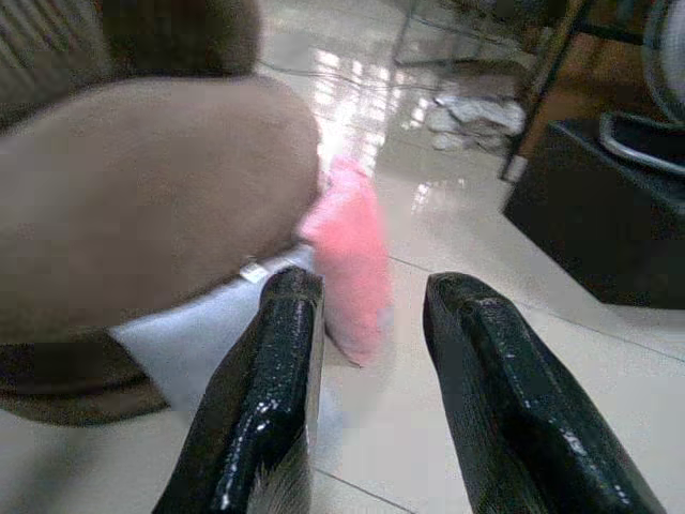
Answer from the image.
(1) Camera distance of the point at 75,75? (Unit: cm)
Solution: 82.2 centimetres
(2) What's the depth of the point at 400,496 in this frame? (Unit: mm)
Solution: 756 millimetres
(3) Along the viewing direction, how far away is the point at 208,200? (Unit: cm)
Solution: 62.5 centimetres
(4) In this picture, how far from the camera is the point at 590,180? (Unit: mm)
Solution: 996 millimetres
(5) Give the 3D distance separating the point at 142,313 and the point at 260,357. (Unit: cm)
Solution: 52.4 centimetres
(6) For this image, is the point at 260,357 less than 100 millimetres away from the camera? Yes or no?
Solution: yes
